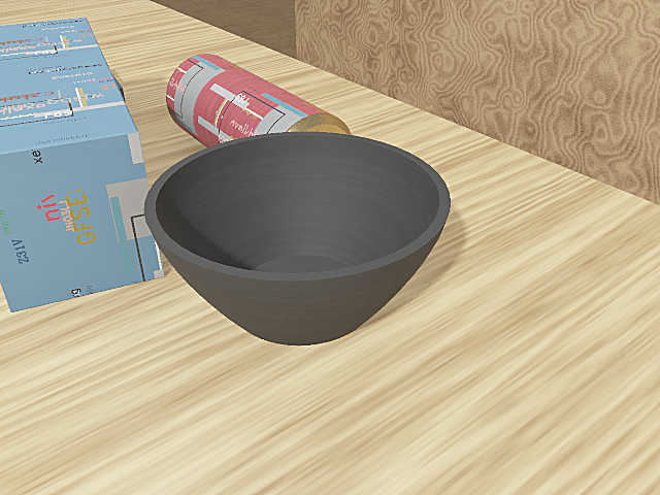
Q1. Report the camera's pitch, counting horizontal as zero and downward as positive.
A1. around 33°

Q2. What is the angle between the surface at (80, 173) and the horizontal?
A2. around 90°

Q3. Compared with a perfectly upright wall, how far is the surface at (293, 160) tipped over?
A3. around 21°

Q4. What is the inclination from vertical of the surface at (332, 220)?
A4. around 32°

